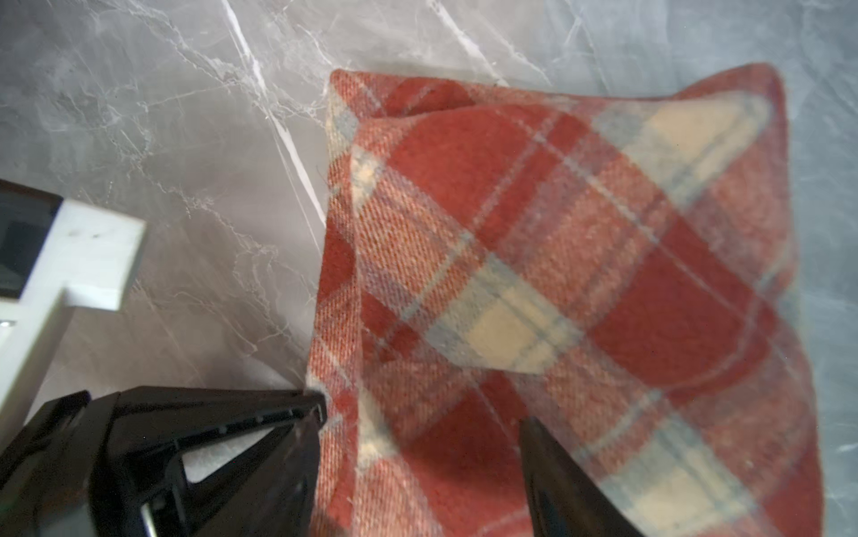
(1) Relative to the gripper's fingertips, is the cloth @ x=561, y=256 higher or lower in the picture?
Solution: Higher
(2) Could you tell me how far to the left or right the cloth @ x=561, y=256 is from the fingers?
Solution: Right 0.051 metres
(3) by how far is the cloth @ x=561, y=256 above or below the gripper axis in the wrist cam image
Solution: Up 0.041 metres
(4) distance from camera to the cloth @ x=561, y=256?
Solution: 0.105 metres
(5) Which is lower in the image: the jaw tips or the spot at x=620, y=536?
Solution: The spot at x=620, y=536
